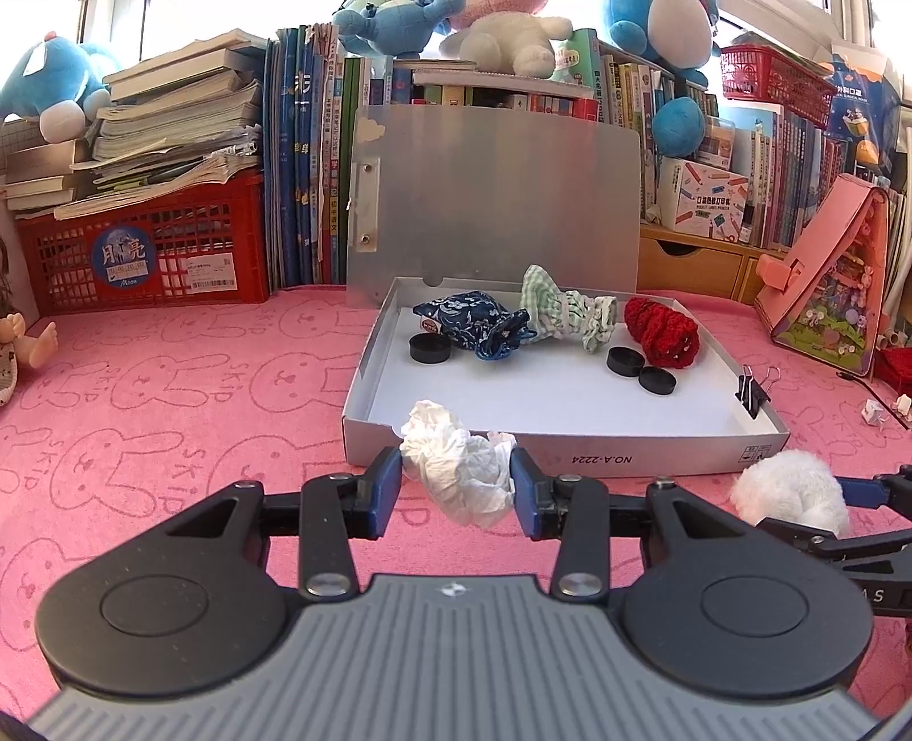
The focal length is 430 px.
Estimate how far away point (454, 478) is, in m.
0.134
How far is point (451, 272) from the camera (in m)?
0.441
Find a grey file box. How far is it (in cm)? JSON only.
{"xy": [570, 456], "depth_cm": 23.2}
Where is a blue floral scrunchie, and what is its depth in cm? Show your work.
Pixel: (473, 325)
Opposite edges: (426, 301), (521, 342)
Span in the image = √((521 - 426)² + (342 - 301)²) = 103 px
True span ≈ 8.9 cm
Depth = focal length × true span / span in the image = 430 × 8.9 / 103 = 37.2 cm
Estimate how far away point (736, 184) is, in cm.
45.1
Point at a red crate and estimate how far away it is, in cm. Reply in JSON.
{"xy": [143, 251], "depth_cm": 38.5}
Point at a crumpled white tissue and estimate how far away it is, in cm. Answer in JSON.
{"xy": [462, 468], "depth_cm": 13.5}
